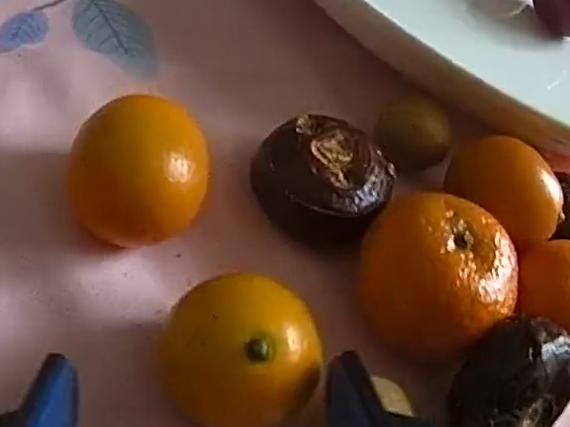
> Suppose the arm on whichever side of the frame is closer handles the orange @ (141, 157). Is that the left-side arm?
yes
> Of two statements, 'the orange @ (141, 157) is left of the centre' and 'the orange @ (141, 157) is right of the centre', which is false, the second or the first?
the second
